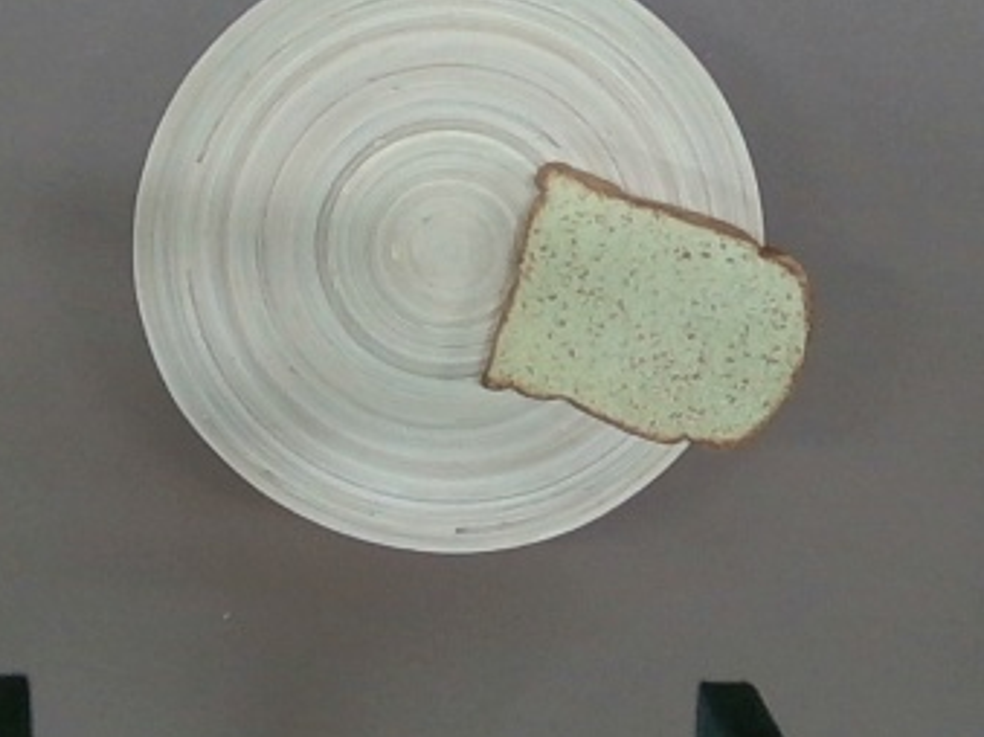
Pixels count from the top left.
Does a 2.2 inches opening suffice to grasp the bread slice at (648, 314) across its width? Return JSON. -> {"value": false}
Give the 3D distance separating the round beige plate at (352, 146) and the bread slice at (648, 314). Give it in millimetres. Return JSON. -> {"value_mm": 164}
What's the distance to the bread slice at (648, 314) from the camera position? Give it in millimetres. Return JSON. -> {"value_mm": 535}
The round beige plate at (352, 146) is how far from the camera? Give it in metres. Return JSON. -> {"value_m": 0.549}
